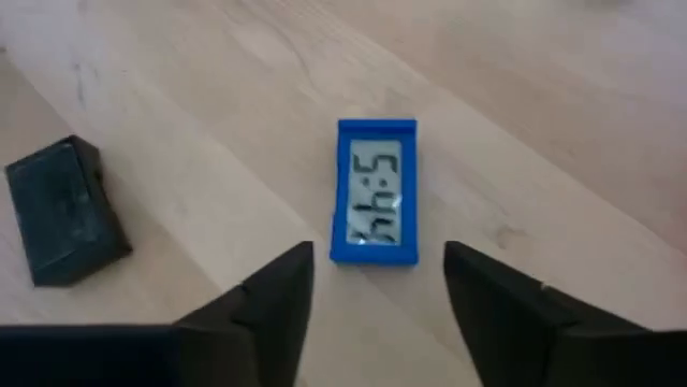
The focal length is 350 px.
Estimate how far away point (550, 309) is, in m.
0.062
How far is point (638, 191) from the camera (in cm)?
14.9
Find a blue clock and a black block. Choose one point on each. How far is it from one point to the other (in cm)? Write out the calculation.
Blue clock: at (374, 191), depth ≈ 14.4 cm
Black block: at (64, 210), depth ≈ 14.8 cm
Gap across the image ≈ 13.3 cm
Depth gap = 14.8 - 14.4 = 0.4 cm
Distance = sqrt(gap across the image^2 + depth gap^2) = sqrt(13.3^2 + 0.4^2) = 13.3 cm
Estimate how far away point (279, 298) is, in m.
0.070
